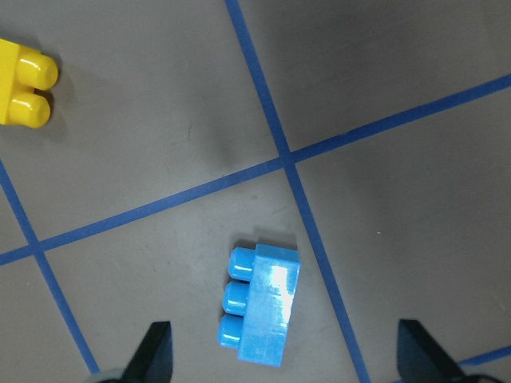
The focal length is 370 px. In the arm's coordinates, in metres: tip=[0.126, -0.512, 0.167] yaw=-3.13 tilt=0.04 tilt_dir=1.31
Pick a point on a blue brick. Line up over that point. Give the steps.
Blue brick: pixel (258, 305)
Going straight down, the gripper lands at: (275, 228)
Gap right in the image ≈ -0.017 m
Gap up in the image ≈ -0.058 m
Image right, in the arm's axes = (cos(yaw), sin(yaw)) = (cos(-3.13), sin(-3.13)) = (-1.000, -0.012)
Image up, in the arm's axes = (-sin(yaw), cos(yaw)) = (0.012, -1.000)
Move = gap right · image right + gap up · image up = -0.017 · (-1.000, -0.012) + (-0.058) · (0.012, -1.000) = (0.016, 0.058) m
Goal = tip + move = (0.126, -0.512) + (0.016, 0.058) = (0.142, -0.454) m
Length of the move = √(0.016² + 0.058²) = 0.060 m
Lined up before moving (within 0.02 m)? 0.060 ≥ 0.02, so no
